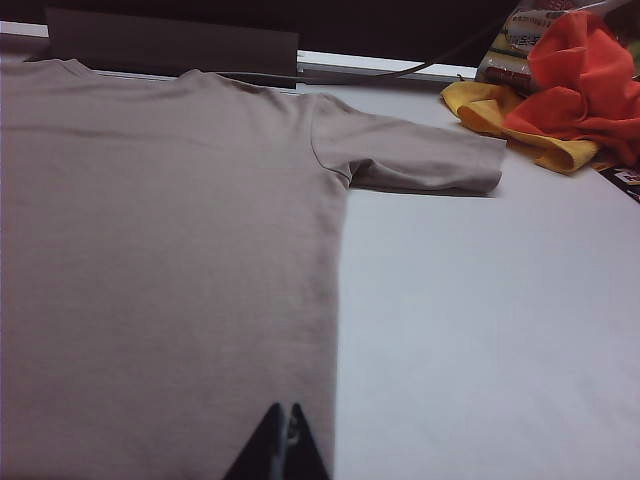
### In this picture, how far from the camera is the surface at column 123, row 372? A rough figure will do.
10 inches.

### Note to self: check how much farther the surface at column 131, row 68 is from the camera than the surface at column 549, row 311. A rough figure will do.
13 inches.

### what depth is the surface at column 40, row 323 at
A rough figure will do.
10 inches.

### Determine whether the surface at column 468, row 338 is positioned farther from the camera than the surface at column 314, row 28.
No.

